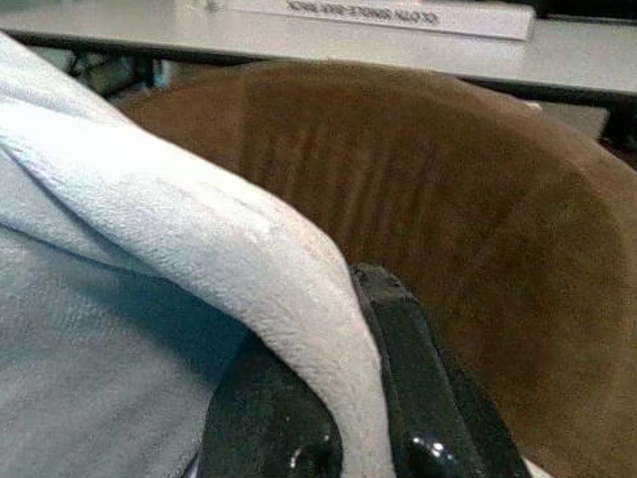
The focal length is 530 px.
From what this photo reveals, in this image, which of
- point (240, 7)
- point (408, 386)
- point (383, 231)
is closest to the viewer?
point (408, 386)

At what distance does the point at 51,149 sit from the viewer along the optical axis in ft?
0.230

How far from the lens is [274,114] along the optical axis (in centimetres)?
76.0

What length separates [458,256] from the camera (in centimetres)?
62.6

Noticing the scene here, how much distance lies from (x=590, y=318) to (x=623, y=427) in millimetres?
92

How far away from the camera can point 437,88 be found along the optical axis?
708 mm

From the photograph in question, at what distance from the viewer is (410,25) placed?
1.110m

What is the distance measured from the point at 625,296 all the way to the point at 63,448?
1.599 feet

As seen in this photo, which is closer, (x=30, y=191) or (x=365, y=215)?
(x=30, y=191)

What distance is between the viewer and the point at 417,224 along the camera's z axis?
66.3 cm

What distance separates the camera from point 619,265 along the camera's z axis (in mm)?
485

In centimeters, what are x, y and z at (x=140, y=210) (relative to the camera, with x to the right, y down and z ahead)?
(-2.2, -0.4, 6.4)

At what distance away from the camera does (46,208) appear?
0.071 metres

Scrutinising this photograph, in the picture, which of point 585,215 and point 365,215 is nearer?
point 585,215

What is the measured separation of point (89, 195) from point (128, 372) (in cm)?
3.2

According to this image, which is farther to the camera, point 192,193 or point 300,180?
point 300,180

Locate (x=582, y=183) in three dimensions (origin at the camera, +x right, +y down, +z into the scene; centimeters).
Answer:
(27.2, -5.7, 56.4)

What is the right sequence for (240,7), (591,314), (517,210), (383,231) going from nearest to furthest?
(591,314), (517,210), (383,231), (240,7)

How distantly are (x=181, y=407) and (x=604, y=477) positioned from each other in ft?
1.372

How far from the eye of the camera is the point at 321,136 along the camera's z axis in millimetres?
736

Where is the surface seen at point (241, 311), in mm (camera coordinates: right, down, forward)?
(-9, 9, 63)

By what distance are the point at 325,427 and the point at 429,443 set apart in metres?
0.011

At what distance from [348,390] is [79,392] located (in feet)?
0.148
